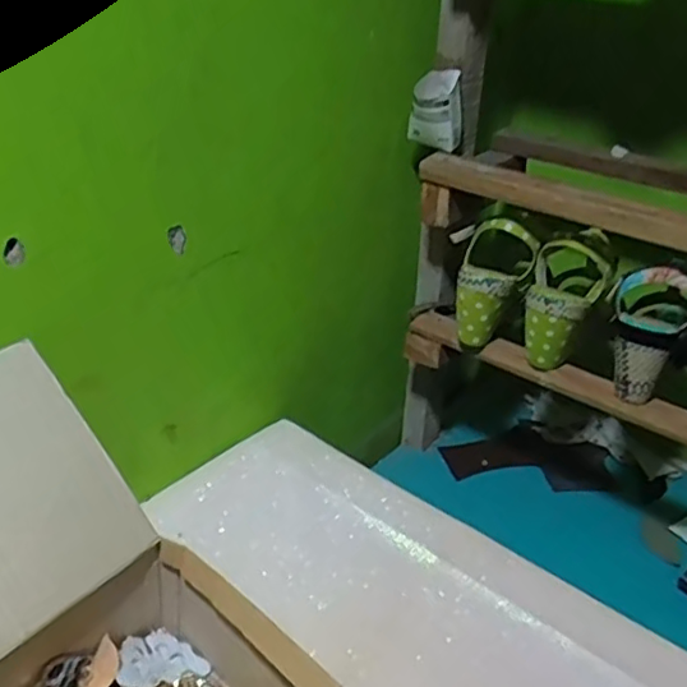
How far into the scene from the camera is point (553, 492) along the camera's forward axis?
98.3 centimetres

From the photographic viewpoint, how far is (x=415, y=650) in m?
0.610

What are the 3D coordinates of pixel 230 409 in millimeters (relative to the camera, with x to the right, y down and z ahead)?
(-122, 71, 789)

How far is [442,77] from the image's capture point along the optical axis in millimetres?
801

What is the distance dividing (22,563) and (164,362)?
24.3 centimetres

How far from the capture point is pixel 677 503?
983 mm

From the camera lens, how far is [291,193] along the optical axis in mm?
750

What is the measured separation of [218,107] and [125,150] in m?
0.097

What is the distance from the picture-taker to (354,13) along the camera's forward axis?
720 millimetres

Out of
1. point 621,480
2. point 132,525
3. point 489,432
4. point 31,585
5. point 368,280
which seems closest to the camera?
point 31,585

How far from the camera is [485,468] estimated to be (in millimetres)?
1001

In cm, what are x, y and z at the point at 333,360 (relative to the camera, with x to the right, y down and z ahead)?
(-1.2, 2.1, 90.5)

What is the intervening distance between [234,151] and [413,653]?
0.470m

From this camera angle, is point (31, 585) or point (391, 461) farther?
point (391, 461)

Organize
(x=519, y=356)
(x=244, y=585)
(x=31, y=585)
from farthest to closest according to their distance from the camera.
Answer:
(x=519, y=356) → (x=244, y=585) → (x=31, y=585)

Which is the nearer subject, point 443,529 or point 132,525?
point 132,525

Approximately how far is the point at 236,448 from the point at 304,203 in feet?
0.916

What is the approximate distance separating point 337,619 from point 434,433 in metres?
0.426

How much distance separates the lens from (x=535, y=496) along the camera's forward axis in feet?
3.219

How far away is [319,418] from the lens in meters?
0.924

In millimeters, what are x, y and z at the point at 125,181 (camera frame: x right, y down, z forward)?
(-183, -135, 611)

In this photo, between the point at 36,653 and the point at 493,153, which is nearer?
the point at 36,653

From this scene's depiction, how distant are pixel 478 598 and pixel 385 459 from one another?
41.0 cm
